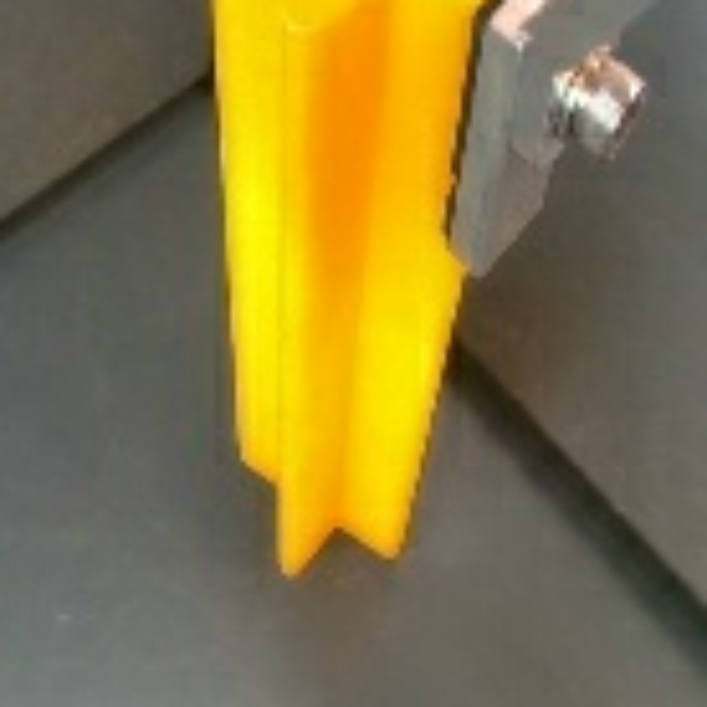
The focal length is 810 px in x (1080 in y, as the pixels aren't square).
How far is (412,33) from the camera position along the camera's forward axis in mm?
127

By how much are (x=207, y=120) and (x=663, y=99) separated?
165 mm

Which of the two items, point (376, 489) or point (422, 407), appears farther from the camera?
point (376, 489)

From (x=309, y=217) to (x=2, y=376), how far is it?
153 millimetres

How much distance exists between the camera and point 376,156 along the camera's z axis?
0.145m

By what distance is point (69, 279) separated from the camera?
10.67 inches

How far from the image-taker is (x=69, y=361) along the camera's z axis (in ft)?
0.845

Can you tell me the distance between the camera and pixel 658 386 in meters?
0.233

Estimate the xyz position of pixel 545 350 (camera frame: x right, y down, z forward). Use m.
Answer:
(0.058, -0.001, 0.247)

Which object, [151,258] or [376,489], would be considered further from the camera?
[151,258]

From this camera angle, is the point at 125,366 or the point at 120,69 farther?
the point at 120,69

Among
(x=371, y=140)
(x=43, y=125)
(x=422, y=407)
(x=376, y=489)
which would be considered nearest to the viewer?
(x=371, y=140)

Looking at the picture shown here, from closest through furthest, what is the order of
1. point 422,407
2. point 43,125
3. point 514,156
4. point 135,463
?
point 514,156, point 422,407, point 135,463, point 43,125

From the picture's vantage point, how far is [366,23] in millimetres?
123

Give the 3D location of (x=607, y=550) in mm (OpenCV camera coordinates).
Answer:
(75, 44, 246)

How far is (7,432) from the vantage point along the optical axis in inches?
9.67

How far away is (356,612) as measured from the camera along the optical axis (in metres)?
0.232

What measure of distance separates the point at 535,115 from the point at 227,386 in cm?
16.6

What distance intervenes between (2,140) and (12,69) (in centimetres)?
1.9

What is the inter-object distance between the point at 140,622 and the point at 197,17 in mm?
172

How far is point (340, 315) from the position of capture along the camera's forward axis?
170 mm

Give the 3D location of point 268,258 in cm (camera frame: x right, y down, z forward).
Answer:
(-1.8, -1.5, 17.1)

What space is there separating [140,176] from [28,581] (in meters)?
0.118
